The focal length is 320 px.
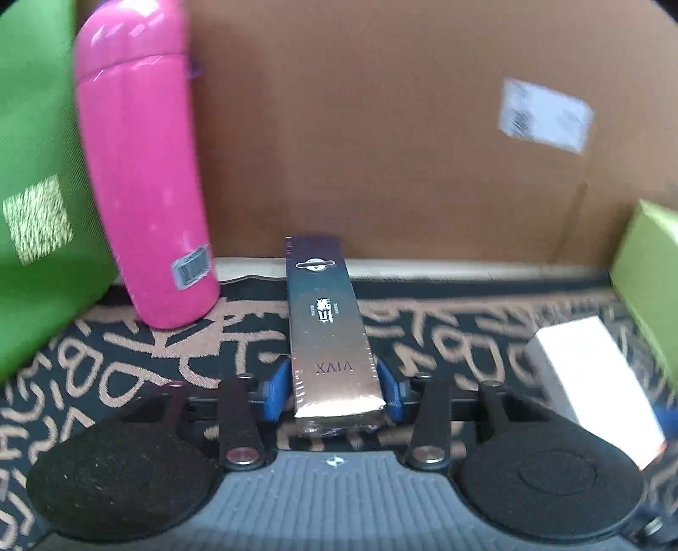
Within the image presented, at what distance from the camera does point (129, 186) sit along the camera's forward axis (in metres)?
0.12

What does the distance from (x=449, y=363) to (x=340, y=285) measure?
0.08m

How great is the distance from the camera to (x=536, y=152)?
0.18 m

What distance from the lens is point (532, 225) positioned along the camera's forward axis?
221mm

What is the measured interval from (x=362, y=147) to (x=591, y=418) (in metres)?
0.21

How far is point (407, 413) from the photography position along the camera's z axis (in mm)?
100

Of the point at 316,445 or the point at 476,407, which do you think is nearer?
the point at 476,407

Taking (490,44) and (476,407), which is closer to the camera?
(476,407)

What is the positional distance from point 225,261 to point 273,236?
0.04 meters

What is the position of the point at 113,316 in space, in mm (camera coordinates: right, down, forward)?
(-156, 21, 181)

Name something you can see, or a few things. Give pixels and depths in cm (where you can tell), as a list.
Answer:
- green bag (34, 170)
- white box (593, 382)
- patterned mat (127, 373): 15.0 cm
- pink bottle (144, 170): 12.5 cm
- long slim box (326, 331): 15.7 cm

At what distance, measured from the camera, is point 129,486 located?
42 mm

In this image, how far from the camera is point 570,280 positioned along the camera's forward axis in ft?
0.77

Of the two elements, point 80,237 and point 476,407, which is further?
point 80,237

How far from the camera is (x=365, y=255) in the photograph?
0.24 metres

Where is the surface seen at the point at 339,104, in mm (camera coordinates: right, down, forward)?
(2, -108, 165)

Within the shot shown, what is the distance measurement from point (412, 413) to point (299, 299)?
0.312ft

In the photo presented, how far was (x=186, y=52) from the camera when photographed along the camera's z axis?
11.2 centimetres
